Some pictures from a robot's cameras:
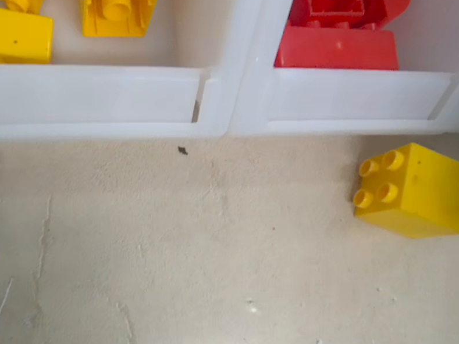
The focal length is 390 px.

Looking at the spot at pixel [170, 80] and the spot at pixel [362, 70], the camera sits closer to the spot at pixel [170, 80].
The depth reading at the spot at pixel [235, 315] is 0.19 metres.
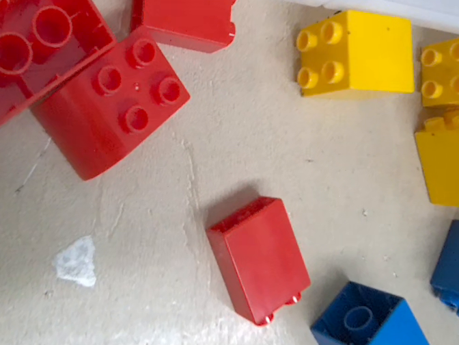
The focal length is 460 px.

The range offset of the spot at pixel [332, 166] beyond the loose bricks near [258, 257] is 0.04 metres.
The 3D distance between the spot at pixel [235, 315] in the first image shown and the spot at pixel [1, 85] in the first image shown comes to 0.14 metres.
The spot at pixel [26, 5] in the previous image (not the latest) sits 0.17 metres from the camera.
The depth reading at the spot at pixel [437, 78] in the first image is 0.20 metres.
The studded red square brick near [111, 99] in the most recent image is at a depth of 0.16 metres.
